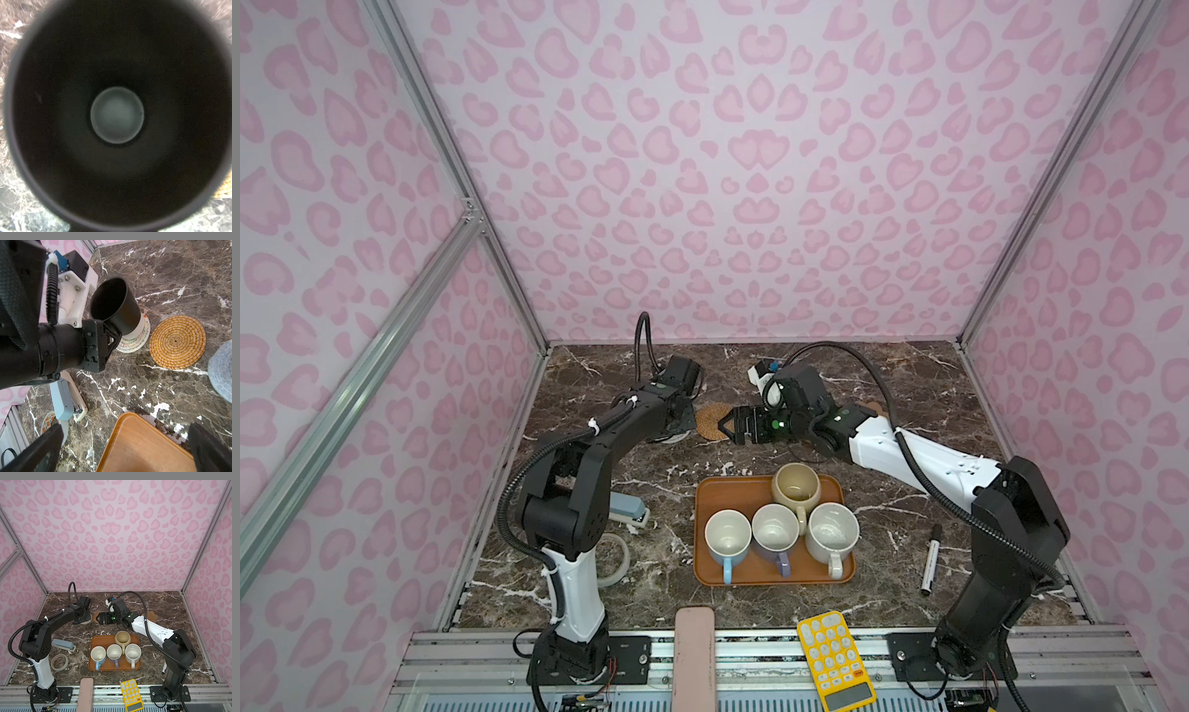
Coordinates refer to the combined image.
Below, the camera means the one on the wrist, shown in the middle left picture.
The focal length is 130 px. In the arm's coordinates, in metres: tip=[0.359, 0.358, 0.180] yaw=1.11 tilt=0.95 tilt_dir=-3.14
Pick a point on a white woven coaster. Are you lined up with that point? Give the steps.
White woven coaster: pixel (133, 342)
Where the gripper would land if it went straight down: (174, 416)
Gap right in the picture ≈ -0.071 m
Gap up in the picture ≈ 0.148 m
Picture right, in the arm's axes = (cos(yaw), sin(yaw)) = (cos(1.11), sin(1.11)) = (0.445, 0.896)
Picture up, in the arm's axes = (-sin(yaw), cos(yaw)) = (-0.896, 0.445)
Move = gap right × picture right + gap up × picture up = -0.071 × (0.445, 0.896) + 0.148 × (-0.896, 0.445) = (-0.164, 0.002) m
Goal = tip + move = (0.359, 0.358) + (-0.164, 0.002) = (0.195, 0.360) m
Distance to move = √((-0.164)² + 0.002²) = 0.164 m
Lined up (within 0.02 m)? 0.164 ≥ 0.02, so no
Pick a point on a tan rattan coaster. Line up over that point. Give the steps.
Tan rattan coaster: pixel (177, 342)
Where the gripper would land if it went straight down: (174, 416)
Gap right in the picture ≈ 0.023 m
Gap up in the picture ≈ 0.126 m
Picture right, in the arm's axes = (cos(yaw), sin(yaw)) = (cos(1.11), sin(1.11)) = (0.445, 0.896)
Picture up, in the arm's axes = (-sin(yaw), cos(yaw)) = (-0.896, 0.445)
Move = gap right × picture right + gap up × picture up = 0.023 × (0.445, 0.896) + 0.126 × (-0.896, 0.445) = (-0.103, 0.077) m
Goal = tip + move = (0.359, 0.358) + (-0.103, 0.077) = (0.256, 0.435) m
Distance to move = √((-0.103)² + 0.077²) = 0.129 m
Lined up before moving (within 0.02 m)? 0.129 ≥ 0.02, so no
